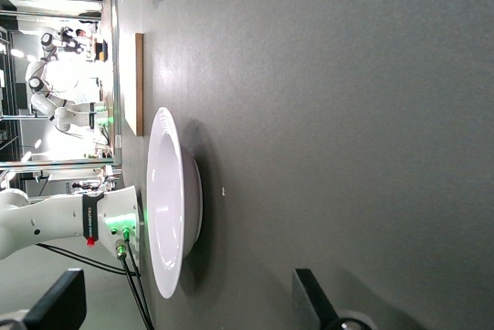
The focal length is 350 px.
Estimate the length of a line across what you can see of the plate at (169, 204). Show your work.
True size ≈ 17.5 cm
Opposite edges: (174, 120), (174, 293)
Size in the image = 293 - 120 = 173 px
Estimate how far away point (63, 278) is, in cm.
13.8
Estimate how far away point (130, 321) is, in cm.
83.1
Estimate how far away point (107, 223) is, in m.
0.90
